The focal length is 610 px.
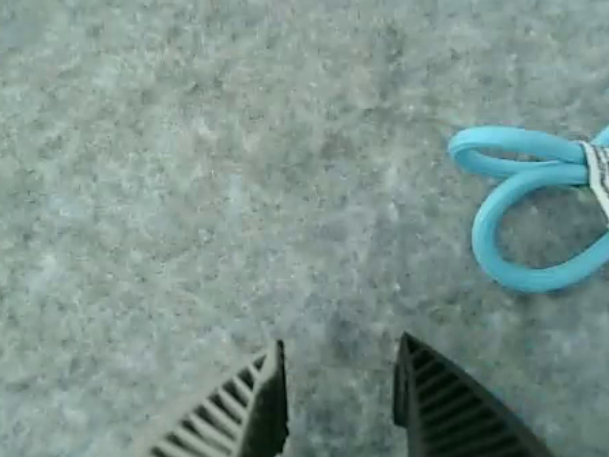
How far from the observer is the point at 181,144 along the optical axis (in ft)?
0.602

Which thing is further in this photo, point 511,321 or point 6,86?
point 6,86

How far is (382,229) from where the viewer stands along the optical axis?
0.163 m

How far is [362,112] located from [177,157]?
0.055 metres

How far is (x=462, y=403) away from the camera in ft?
0.344

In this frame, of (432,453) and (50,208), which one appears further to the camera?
(50,208)

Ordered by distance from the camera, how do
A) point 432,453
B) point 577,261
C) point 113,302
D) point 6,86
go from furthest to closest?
point 6,86, point 113,302, point 577,261, point 432,453

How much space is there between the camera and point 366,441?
0.477 feet

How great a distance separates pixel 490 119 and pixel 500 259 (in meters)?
0.043

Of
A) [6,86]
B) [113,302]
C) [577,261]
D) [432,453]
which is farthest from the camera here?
[6,86]

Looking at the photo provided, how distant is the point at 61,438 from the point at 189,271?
53 mm

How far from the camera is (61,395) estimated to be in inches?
6.38

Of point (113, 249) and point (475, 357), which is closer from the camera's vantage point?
point (475, 357)

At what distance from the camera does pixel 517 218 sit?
0.517ft

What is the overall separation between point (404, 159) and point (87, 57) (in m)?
0.105

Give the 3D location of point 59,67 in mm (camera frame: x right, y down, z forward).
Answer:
(-76, -50, 201)

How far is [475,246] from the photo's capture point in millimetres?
151

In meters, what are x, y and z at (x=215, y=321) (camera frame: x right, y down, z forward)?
(-0.023, 0.025, 0.162)

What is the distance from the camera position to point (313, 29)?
19.0 cm

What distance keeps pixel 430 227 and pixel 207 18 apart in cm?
9.8

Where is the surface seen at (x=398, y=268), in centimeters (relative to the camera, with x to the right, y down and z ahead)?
(2.5, 1.0, 15.9)

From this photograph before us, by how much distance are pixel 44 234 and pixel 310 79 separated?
0.088m

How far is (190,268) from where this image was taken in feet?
0.554
